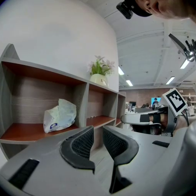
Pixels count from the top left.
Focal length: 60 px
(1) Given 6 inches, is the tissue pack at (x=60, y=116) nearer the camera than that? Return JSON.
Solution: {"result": false}
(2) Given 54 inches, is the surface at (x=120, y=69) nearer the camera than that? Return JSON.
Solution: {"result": false}
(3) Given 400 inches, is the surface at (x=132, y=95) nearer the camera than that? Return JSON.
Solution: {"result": true}
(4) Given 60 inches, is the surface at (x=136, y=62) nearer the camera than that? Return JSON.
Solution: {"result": false}
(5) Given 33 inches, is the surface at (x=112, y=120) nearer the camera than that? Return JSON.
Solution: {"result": true}
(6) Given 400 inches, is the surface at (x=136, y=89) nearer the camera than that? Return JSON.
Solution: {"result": true}
